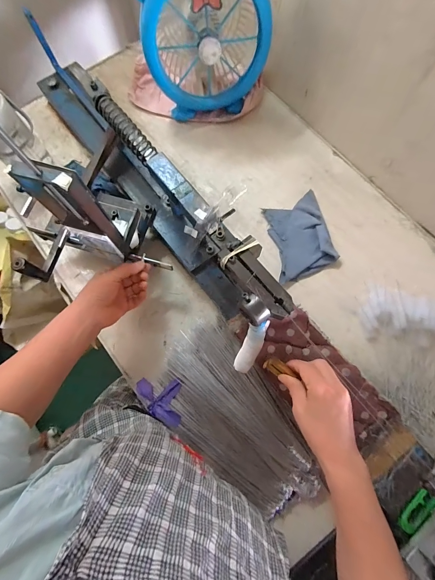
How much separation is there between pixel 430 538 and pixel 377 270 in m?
0.380

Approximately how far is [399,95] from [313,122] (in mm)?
180

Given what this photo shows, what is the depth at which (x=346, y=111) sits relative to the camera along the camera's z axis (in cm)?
53.5

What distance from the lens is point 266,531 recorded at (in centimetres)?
28.7

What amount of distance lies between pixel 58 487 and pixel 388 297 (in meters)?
0.517

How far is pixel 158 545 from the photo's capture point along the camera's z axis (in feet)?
0.668

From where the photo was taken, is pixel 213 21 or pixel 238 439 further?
pixel 213 21

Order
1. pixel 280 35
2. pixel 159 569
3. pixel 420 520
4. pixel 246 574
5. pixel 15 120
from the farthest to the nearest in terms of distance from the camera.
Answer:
pixel 280 35, pixel 15 120, pixel 420 520, pixel 246 574, pixel 159 569

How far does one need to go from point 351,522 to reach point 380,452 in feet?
0.446

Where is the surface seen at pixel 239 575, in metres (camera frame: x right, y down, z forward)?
(0.018, 0.228, 0.222)

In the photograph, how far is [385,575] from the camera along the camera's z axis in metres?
0.272

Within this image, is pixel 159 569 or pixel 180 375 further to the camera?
pixel 180 375

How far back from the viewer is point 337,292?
50.7 centimetres

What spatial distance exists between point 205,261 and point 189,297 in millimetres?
77

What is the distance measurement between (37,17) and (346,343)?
1.189 meters

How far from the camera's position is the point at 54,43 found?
0.848 meters

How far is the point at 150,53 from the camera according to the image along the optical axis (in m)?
0.490

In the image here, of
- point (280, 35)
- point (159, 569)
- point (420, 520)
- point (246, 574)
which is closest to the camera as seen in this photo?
point (159, 569)

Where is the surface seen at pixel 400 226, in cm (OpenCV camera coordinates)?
(36.2, -12.7, 54.9)

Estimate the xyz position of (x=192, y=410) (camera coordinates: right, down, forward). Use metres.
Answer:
(-0.041, 0.194, 0.447)

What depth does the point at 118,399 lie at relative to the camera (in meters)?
0.460

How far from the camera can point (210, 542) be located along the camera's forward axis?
22.8 cm

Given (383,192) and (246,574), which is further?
(383,192)
